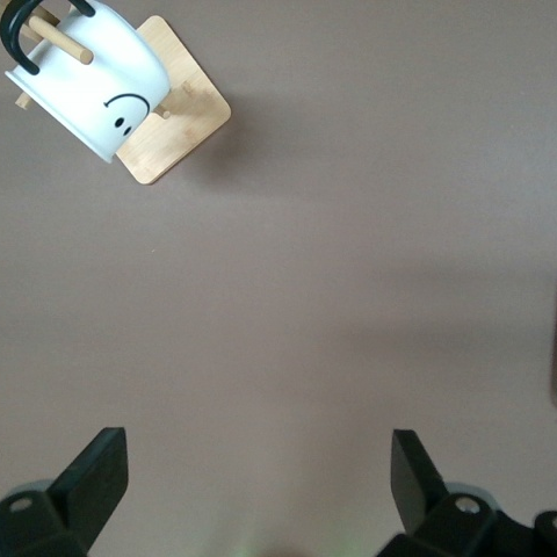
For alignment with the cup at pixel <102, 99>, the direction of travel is left.
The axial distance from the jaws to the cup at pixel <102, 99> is 17.4cm.
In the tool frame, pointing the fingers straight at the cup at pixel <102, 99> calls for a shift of 12.4cm to the left and 18.0cm up.
